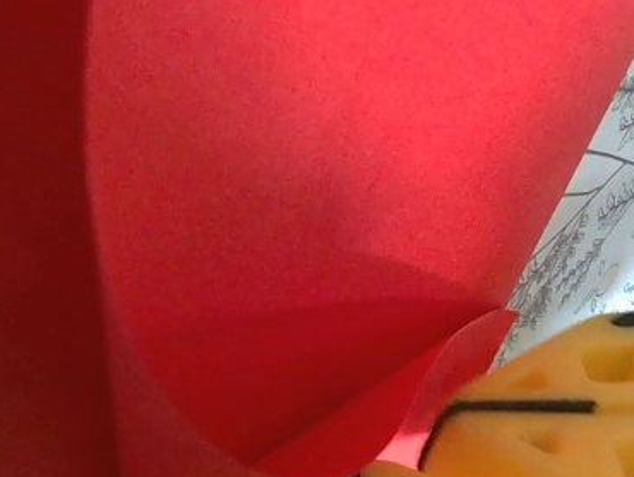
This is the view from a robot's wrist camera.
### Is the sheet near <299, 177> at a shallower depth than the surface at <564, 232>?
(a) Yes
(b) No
a

